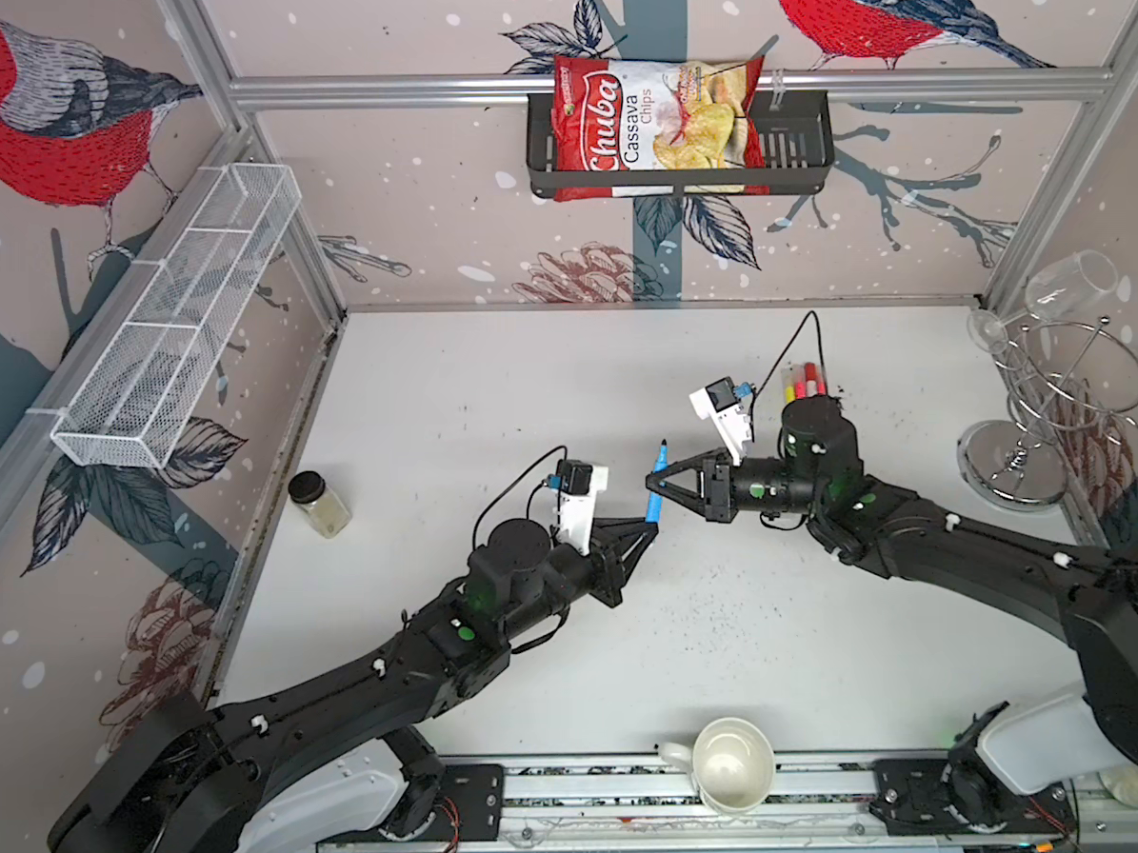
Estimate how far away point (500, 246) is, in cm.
117.9
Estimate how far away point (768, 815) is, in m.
0.74
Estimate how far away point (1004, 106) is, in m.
1.00
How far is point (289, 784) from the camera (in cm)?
47.3
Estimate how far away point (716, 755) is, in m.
0.76
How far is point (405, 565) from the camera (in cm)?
95.7
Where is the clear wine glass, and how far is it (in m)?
(1090, 273), 0.824 m
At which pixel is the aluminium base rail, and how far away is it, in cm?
(508, 832), 73.5 cm
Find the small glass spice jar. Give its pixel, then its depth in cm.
(312, 495), 88.6 cm
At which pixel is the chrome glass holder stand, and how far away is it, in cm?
(1076, 377), 103.4 cm
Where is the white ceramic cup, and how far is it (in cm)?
(731, 758), 76.6 cm
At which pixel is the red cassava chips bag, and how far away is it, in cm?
(621, 128), 89.9 cm
